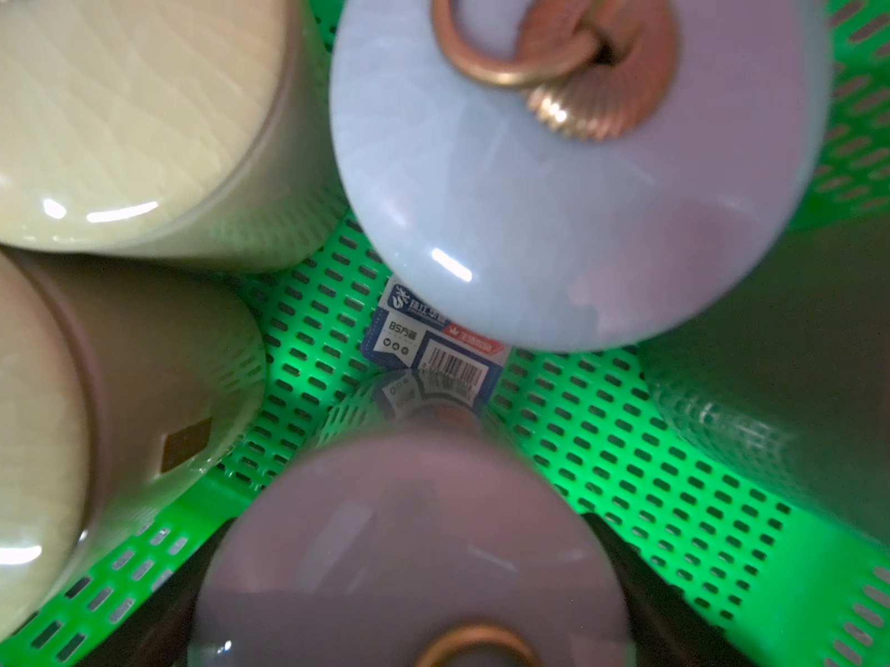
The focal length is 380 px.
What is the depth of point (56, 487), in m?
0.063
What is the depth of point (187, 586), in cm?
7.4
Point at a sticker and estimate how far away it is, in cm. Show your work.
Pixel: (411, 339)
Edges: (374, 314), (496, 383)
Size in the image = √((496 - 374)² + (383 - 314)²) = 140 px
Real size ≈ 5.5 cm
Depth = focal length · real size / size in the image = 380 · 5.5 / 140 = 14.9 cm
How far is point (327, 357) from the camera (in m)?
0.150
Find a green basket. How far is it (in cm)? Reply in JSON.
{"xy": [808, 596], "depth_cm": 14.4}
